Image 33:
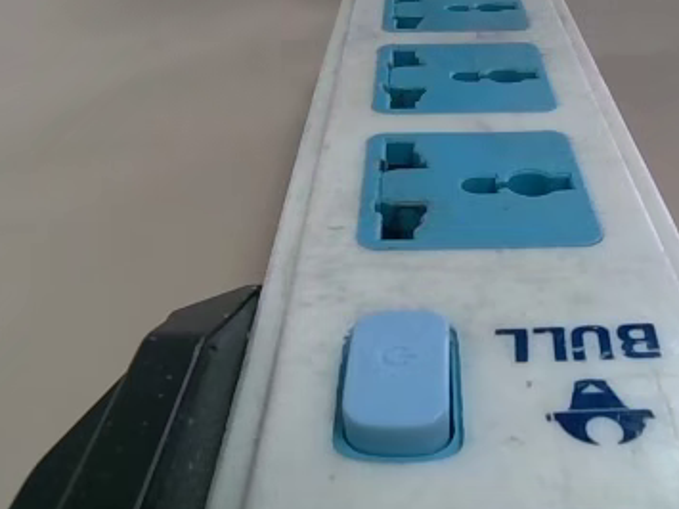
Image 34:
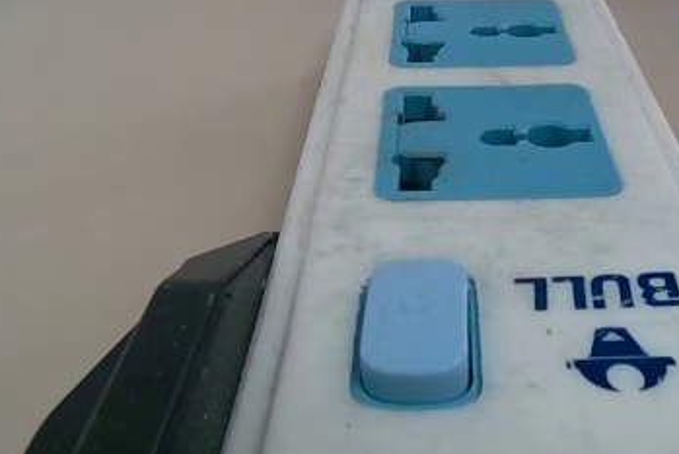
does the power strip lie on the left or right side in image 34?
right
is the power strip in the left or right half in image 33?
right
